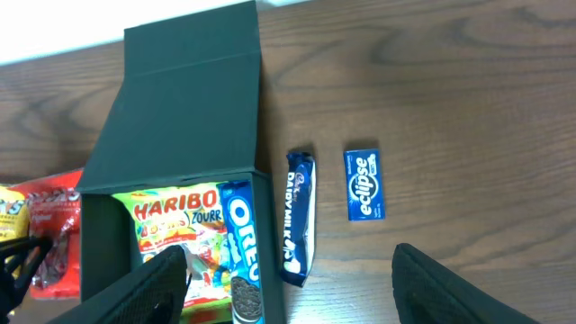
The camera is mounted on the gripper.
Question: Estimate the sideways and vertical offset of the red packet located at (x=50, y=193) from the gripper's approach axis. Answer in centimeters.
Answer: 30.1 cm to the left, then 12.1 cm down

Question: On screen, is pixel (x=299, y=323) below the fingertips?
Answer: yes

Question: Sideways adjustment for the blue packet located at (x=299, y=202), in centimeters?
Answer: 1.4 cm to the right

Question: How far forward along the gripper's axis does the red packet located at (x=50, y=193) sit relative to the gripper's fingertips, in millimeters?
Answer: 244 mm

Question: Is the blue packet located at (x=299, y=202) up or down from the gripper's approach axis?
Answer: down

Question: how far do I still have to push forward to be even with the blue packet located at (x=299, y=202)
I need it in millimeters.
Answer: 207 mm

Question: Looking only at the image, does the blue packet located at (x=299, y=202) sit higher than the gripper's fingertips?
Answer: yes

